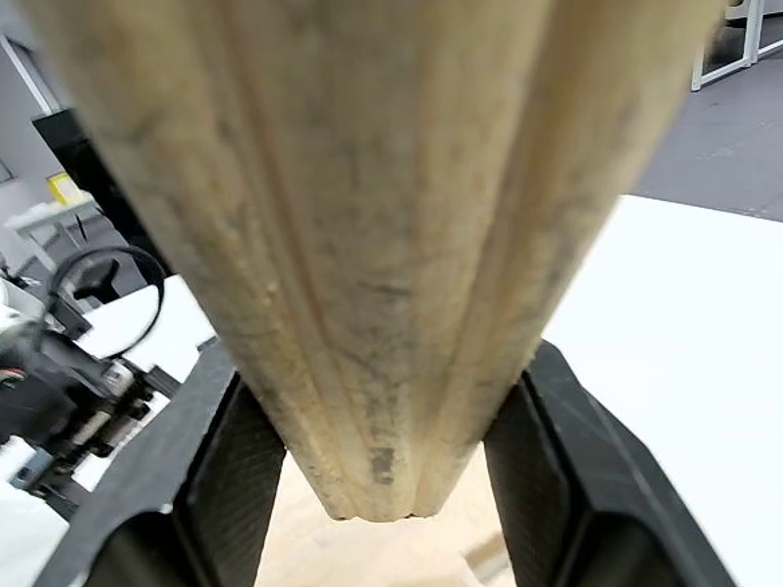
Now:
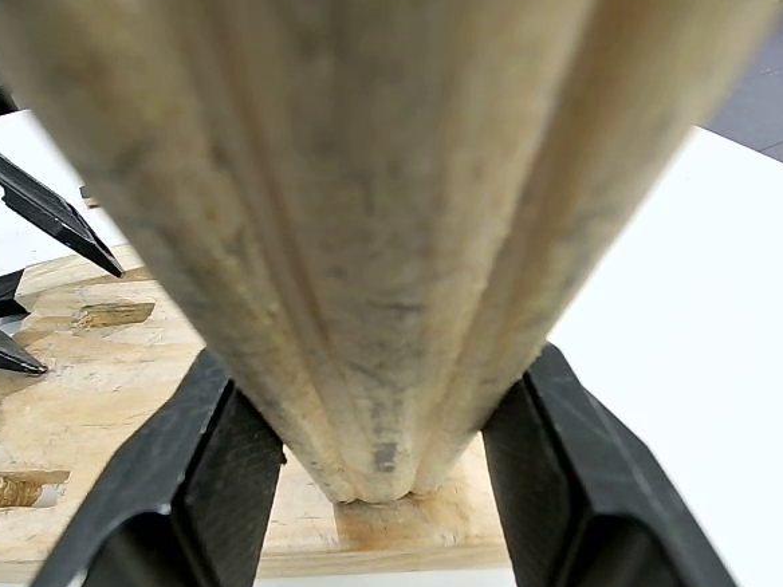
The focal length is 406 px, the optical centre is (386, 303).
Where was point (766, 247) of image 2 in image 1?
[760, 346]
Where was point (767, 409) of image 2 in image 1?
out of view
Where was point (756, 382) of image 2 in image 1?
[776, 458]
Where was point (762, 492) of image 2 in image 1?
out of view
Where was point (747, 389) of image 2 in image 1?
[770, 465]
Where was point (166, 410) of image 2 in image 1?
on the gripper
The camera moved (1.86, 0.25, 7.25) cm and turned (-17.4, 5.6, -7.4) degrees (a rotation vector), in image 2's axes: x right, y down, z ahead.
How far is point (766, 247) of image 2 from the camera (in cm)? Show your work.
Same point in image 1: (760, 346)
Lens distortion: small
With the camera's turn undone = (760, 346) rotated by (17.4, -5.6, 7.4) degrees = (692, 265)
Disparity in x = 692 − 766 = -74 px
Pixels from centre = 692 − 386 = 306 px
Depth = (focal length × move right − pixels from centre × move ahead) ÷ disparity = (406 × 1.86 − 306 × 7.25) ÷ (-74) = (755.16 − 2218.5) ÷ (-74) = -1463.34 ÷ (-74) = 19.8 cm
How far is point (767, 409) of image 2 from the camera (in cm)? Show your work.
Same point in image 1: out of view, so can't triangulate
Estimated depth ≈ 14.8 cm
